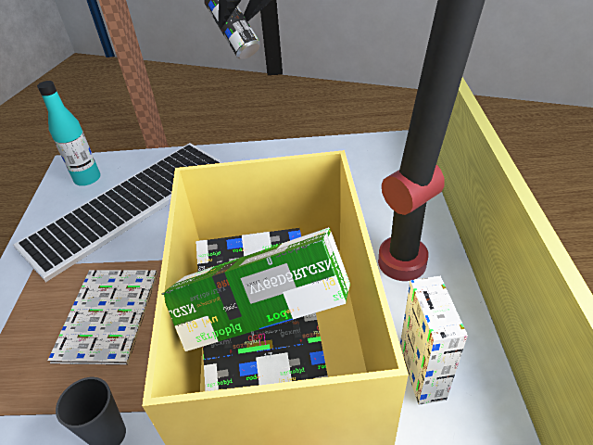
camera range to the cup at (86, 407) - 26.0 inches
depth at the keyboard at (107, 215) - 38.9 inches
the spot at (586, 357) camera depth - 20.8 inches
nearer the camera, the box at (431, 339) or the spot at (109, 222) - The box at (431, 339)
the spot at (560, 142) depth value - 99.4 inches
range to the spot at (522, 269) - 26.5 inches
